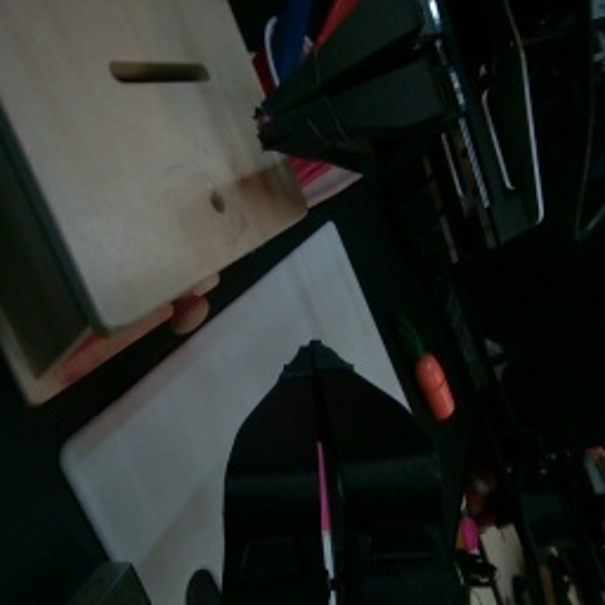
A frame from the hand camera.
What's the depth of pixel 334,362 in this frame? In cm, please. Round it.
13 cm.
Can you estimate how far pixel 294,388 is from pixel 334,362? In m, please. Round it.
0.03 m.
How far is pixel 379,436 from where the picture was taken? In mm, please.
81 mm.
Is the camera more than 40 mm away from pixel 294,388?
Yep.
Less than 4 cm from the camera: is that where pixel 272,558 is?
Nope.
